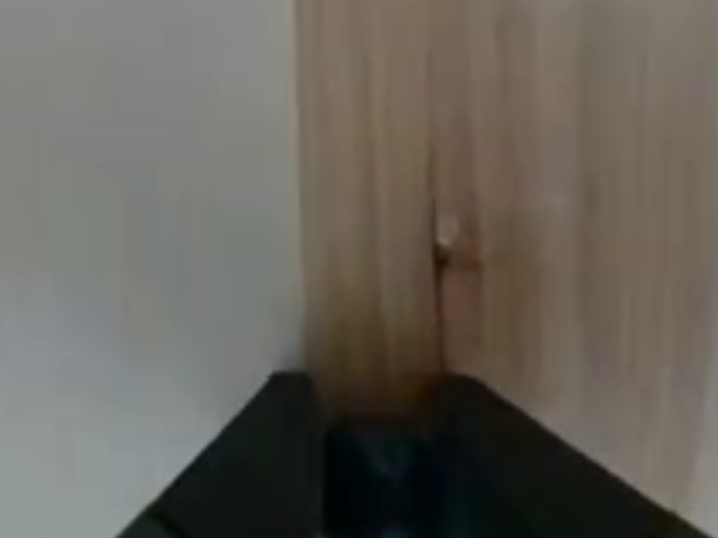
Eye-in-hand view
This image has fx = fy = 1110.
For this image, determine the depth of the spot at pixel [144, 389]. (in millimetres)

~109 millimetres

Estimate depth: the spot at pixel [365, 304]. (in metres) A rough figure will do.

~0.11 metres

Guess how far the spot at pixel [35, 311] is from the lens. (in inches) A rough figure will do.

~4 inches

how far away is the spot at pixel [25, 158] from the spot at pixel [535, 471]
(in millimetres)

~52 millimetres

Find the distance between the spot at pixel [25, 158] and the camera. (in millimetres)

~99 millimetres

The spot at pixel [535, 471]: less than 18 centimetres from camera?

yes

